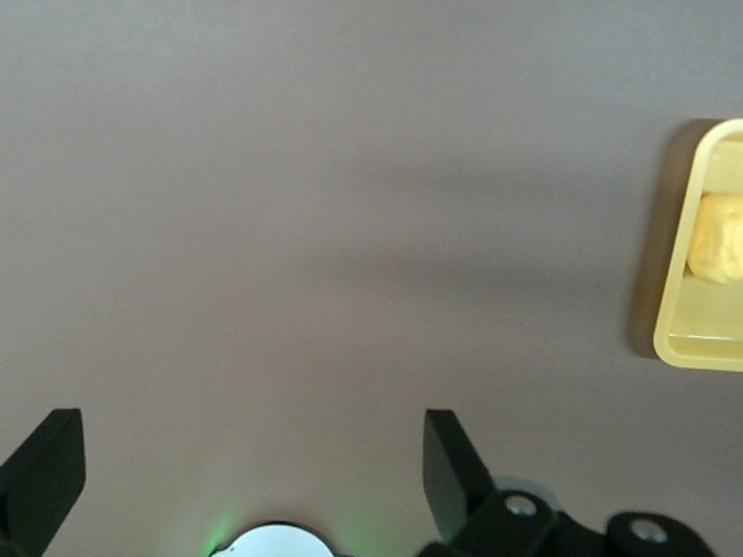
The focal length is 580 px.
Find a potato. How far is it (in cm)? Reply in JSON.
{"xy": [725, 236], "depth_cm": 58.1}
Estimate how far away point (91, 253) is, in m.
0.654
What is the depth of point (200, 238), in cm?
64.1
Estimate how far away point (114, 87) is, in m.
0.607
